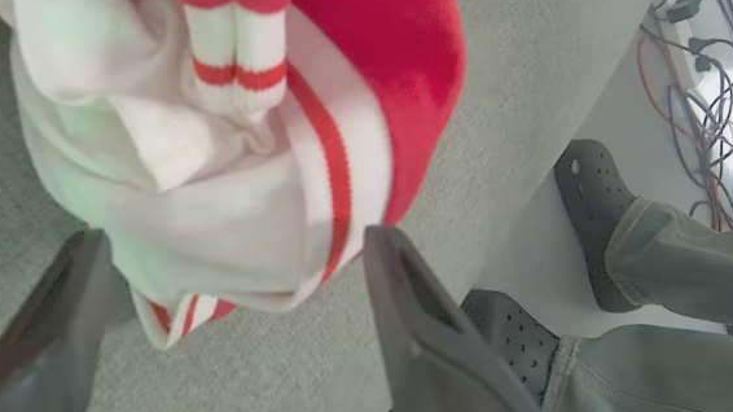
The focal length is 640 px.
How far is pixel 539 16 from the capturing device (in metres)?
0.32

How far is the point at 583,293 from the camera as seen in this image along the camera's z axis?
3.186ft

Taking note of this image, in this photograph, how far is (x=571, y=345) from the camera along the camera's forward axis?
81.4 cm

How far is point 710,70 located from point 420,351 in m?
1.39

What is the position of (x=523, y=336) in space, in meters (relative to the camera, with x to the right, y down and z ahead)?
(0.171, 0.143, 0.777)

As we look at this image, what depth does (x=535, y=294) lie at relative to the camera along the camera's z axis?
88.4cm

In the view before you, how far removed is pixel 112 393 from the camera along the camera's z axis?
14.4cm

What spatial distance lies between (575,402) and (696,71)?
744 mm

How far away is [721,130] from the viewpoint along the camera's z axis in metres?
1.29

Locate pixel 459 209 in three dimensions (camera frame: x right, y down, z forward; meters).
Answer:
(0.036, 0.000, 0.273)

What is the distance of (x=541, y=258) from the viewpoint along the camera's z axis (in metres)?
0.90

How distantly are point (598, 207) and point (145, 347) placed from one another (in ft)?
2.85

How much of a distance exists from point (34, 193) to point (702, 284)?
90.0cm

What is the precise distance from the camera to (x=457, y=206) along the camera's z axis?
27.3cm

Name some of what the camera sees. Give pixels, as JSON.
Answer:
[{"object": "white cuff", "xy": [198, 210]}]
